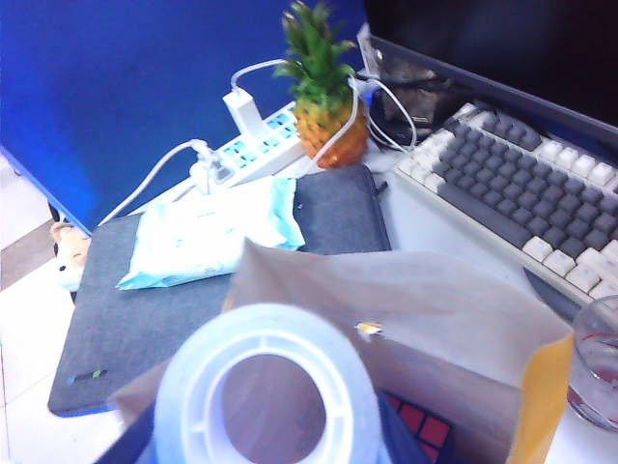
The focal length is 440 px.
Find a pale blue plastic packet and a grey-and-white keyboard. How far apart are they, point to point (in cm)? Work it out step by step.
Pale blue plastic packet: pixel (187, 241), depth: about 54.9 cm
Grey-and-white keyboard: pixel (539, 195), depth: about 46.7 cm
Offset across the image: about 39.9 cm
Depth offset = 54.9 - 46.7 = 8.2 cm
Distance = sqrt(offset across the image^2 + depth offset^2) = sqrt(39.9^2 + 8.2^2) = 40.7 cm
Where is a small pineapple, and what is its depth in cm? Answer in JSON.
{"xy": [323, 92], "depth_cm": 55.3}
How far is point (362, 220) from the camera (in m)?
0.541
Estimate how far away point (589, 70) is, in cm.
31.0
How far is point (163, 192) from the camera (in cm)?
71.1
